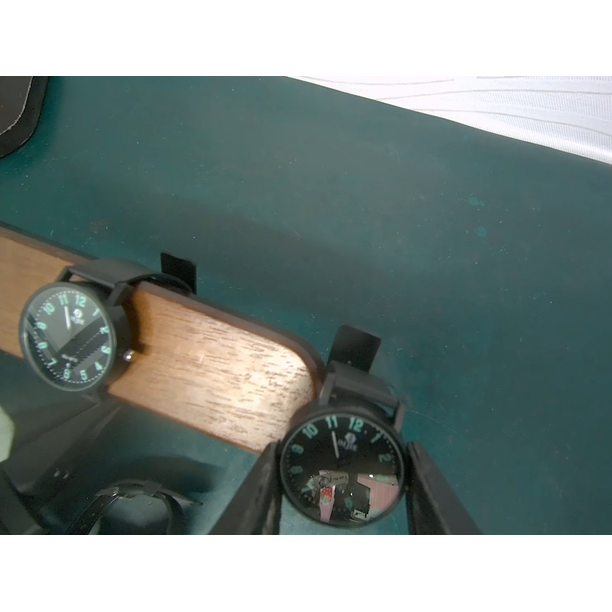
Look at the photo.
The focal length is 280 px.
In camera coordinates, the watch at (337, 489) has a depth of 89 mm.
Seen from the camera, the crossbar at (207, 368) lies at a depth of 120 mm.
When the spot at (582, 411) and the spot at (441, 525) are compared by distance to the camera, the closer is the spot at (441, 525).
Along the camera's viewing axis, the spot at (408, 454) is 85 mm out.
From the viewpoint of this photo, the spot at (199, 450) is 253 mm away.
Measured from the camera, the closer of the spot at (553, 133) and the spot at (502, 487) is the spot at (502, 487).
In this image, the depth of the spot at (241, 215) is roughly 338 mm.
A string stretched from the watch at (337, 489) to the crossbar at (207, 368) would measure 66 mm.
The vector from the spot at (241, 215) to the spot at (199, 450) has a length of 231 mm.
